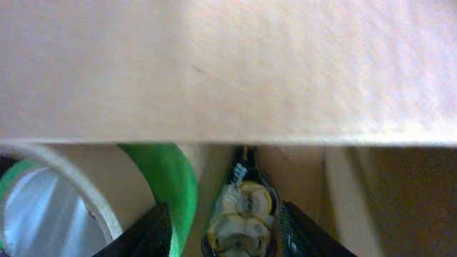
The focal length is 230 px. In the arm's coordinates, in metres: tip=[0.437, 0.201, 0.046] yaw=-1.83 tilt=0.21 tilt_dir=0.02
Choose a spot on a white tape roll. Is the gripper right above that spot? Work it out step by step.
White tape roll: at (94, 167)
Where the gripper would land: (231, 168)
Gap right in the picture ≈ -0.044 m
Gap up in the picture ≈ 0.025 m
Picture right, in the arm's axes = (cos(yaw), sin(yaw)) = (cos(-1.83), sin(-1.83)) = (-0.256, -0.967)
Picture up, in the arm's axes = (-sin(yaw), cos(yaw)) = (0.967, -0.256)
Move = gap right · picture right + gap up · picture up = -0.044 · (-0.256, -0.967) + 0.025 · (0.967, -0.256) = (0.035, 0.036) m
New position = tip + move = (0.437, 0.201) + (0.035, 0.036) = (0.472, 0.237) m
Length of the move = √(0.035² + 0.036²) = 0.050 m
Lined up (within 0.02 m)? 0.050 ≥ 0.02, so no
